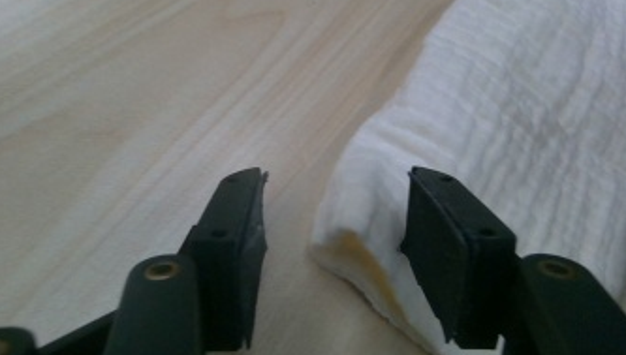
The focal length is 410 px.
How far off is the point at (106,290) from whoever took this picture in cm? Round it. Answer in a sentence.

Measured from the camera, the point at (106,290) is 11 centimeters away.

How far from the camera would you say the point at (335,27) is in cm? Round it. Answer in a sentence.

The point at (335,27) sits 17 centimeters from the camera.

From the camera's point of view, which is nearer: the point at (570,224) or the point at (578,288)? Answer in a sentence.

Of the point at (570,224) and the point at (578,288), the one in front from the camera's view is the point at (578,288).

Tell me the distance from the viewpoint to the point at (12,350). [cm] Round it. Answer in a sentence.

The distance from the camera to the point at (12,350) comes out to 5 centimeters.

